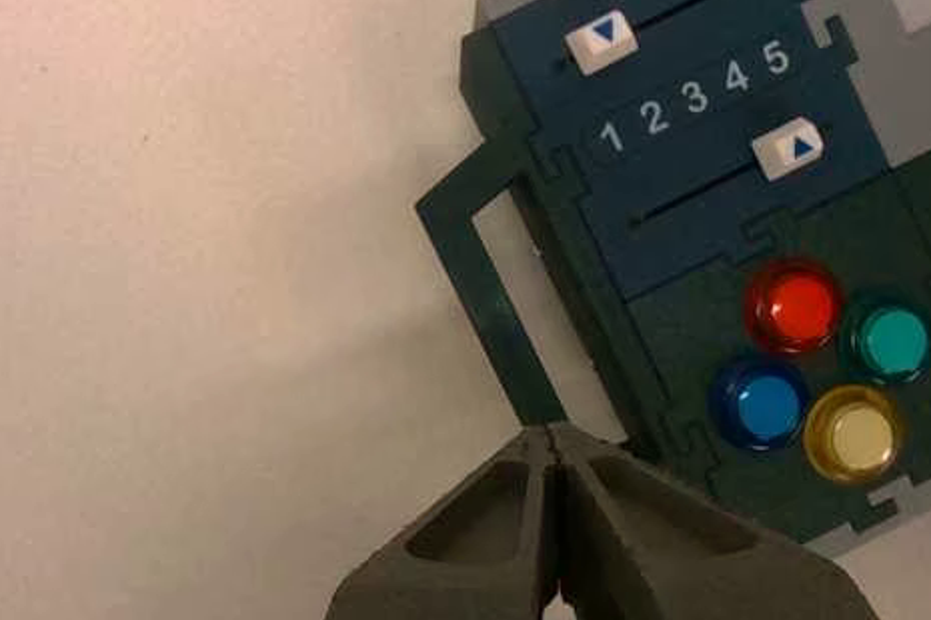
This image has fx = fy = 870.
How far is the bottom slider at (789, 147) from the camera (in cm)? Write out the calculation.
True size ~ 2.0 cm
Endpoints: (758, 163), (819, 133)
Size in the image = sqrt((819 - 758)**2 + (163 - 133)**2) = 68 px
Depth = focal length * true size / size in the image = 870 * 2.0 / 68 = 25.6 cm
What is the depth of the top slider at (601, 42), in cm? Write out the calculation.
True size ~ 1.9 cm
Endpoints: (573, 57), (630, 28)
Size in the image = sqrt((630 - 573)**2 + (57 - 28)**2) = 64 px
Depth = focal length * true size / size in the image = 870 * 1.9 / 64 = 25.8 cm
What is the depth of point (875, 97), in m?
0.282
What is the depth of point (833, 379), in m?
0.285
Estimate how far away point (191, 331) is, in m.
0.359
